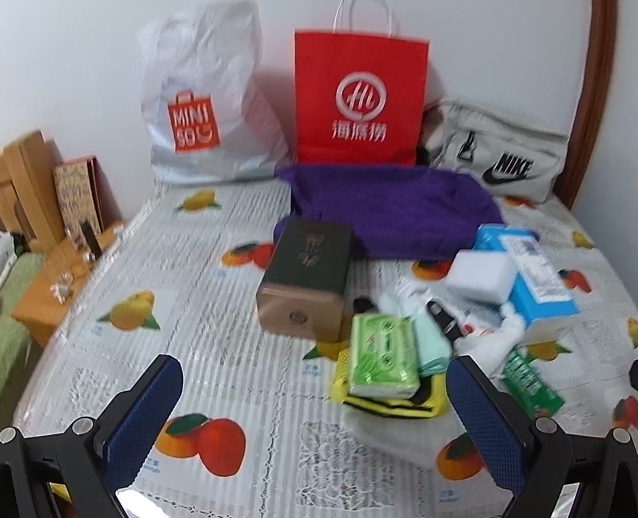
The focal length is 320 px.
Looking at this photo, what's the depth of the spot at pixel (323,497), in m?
0.193 m

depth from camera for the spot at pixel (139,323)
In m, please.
0.310 m

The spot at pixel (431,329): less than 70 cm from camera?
yes

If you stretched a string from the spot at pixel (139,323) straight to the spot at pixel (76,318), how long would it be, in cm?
10.1 cm

